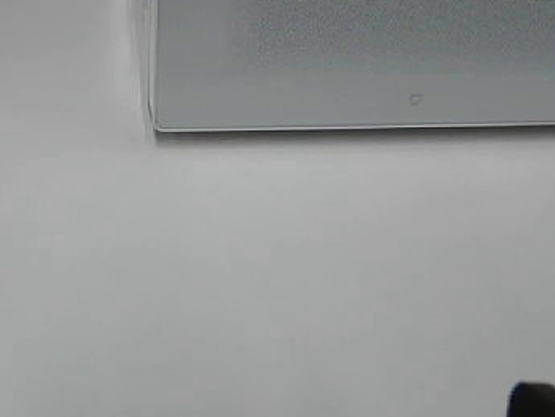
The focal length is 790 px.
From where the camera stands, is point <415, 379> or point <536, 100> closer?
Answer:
Point <415, 379>
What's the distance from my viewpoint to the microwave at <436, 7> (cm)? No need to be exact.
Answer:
48 cm
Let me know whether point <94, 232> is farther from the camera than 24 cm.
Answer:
Yes
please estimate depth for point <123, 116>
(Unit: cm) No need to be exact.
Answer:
55 cm
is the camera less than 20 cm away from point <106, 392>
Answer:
No
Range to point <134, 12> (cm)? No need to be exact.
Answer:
63 cm
